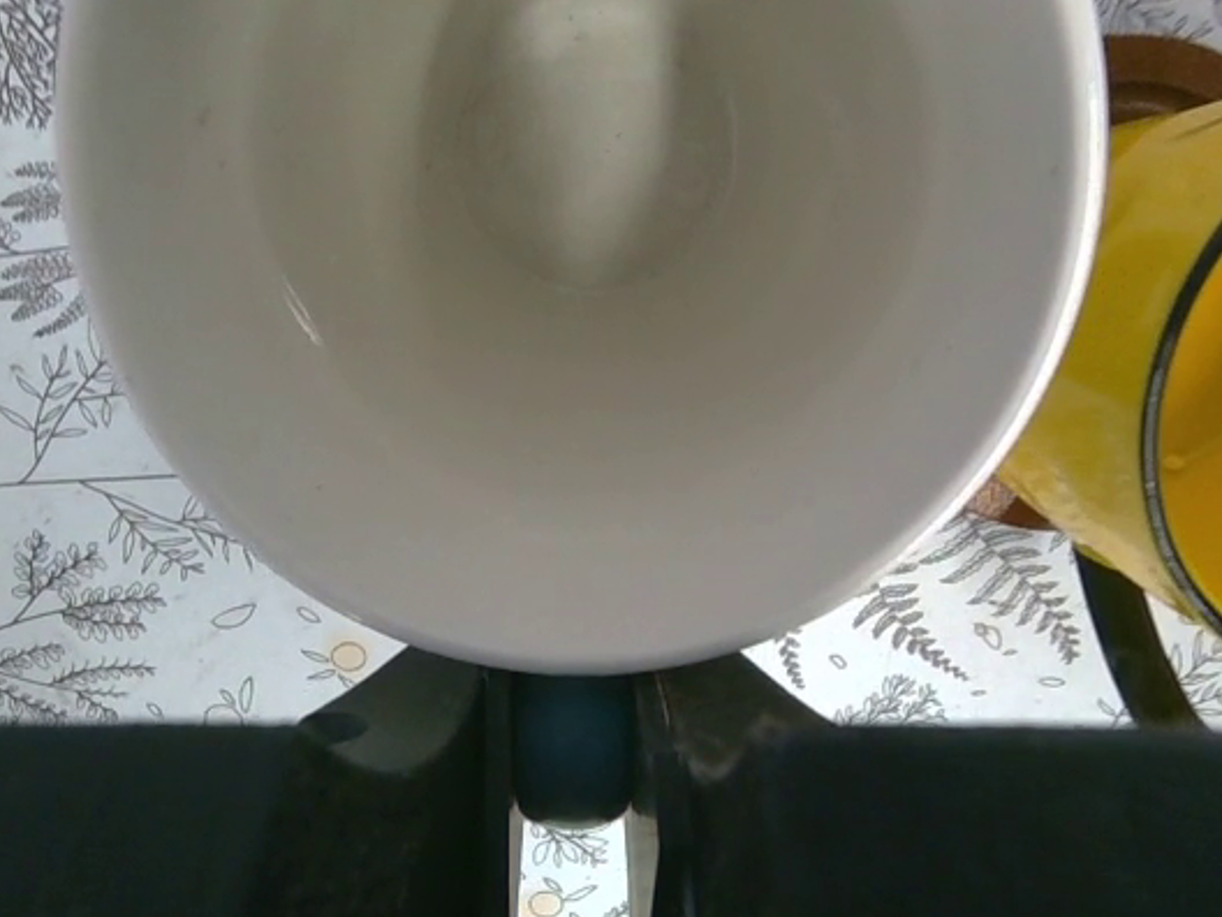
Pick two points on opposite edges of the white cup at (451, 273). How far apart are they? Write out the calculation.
Physical span ≈ 8.7 cm
Edges: (82, 273), (1086, 273)
Span in pixels = 1086 - 82 = 1004 px
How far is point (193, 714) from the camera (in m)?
0.225
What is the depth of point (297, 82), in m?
0.093
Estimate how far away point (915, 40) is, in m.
0.086
